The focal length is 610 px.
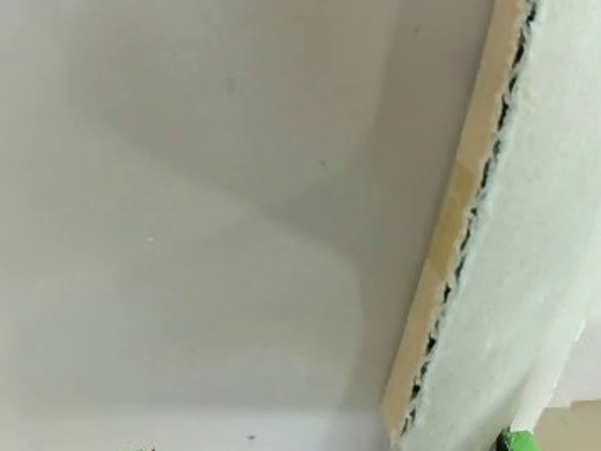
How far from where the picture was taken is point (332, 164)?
0.839 feet

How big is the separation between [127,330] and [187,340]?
2.9 cm

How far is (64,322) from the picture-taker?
261mm

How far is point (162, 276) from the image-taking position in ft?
0.859

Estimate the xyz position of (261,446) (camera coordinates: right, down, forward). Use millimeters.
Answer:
(-21, 119, 315)

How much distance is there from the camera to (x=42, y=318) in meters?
0.258

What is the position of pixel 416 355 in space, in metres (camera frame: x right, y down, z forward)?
(0.058, 0.064, 0.297)

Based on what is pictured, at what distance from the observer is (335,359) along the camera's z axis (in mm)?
299

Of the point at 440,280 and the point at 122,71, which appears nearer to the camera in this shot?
the point at 122,71

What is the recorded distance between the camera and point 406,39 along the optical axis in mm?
240

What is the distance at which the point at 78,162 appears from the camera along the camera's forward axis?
234 mm

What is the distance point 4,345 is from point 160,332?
7.6 centimetres

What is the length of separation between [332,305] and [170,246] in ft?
0.266

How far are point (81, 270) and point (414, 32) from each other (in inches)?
6.79

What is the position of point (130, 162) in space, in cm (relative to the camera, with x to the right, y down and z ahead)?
(-6.8, -2.6, 23.8)

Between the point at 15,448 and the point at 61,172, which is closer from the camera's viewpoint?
the point at 61,172

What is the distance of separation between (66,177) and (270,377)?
139 millimetres

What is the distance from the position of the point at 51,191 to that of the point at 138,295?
0.201 ft

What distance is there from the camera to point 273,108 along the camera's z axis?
0.241 m

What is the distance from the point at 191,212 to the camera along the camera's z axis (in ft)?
0.828
